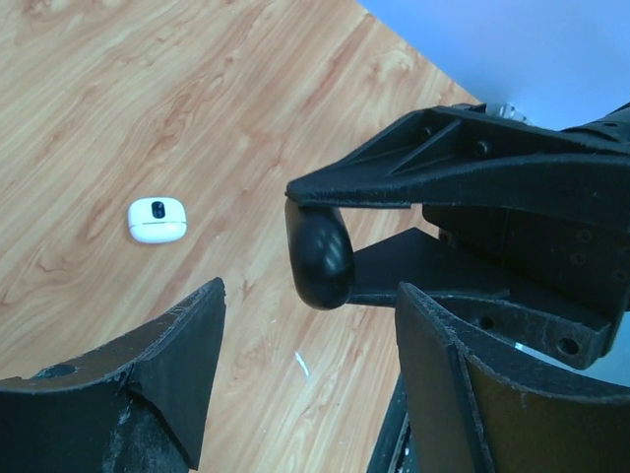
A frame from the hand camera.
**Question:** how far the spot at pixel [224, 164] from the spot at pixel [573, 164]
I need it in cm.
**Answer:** 40.0 cm

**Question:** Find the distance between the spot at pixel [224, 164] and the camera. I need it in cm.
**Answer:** 48.6 cm

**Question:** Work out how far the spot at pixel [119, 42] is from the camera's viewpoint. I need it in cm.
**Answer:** 48.0 cm

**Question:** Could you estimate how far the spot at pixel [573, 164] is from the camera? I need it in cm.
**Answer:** 13.7 cm

